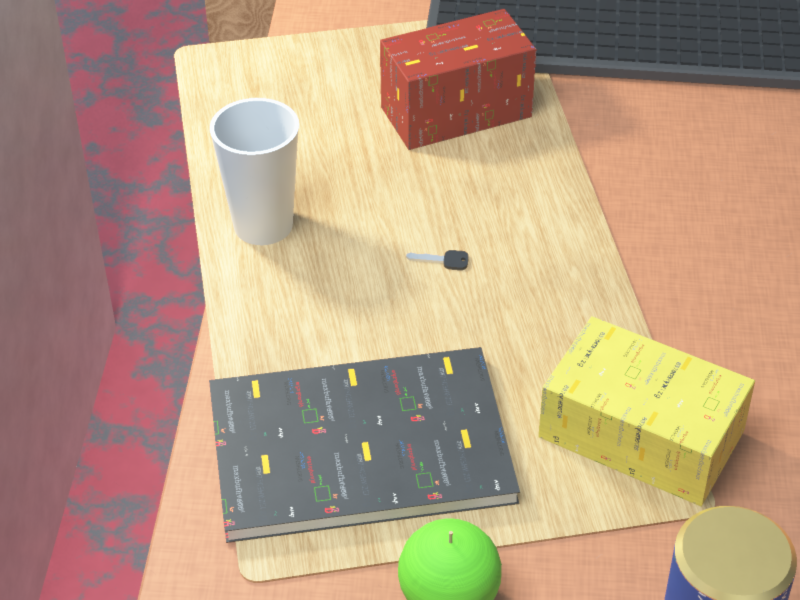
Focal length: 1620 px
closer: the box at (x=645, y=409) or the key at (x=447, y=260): the box
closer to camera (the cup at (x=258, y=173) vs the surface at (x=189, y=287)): the cup at (x=258, y=173)
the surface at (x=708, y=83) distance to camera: 149cm
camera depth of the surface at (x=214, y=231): 135cm
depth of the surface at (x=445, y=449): 117cm
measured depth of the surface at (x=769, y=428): 120cm
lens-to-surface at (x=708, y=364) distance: 117cm
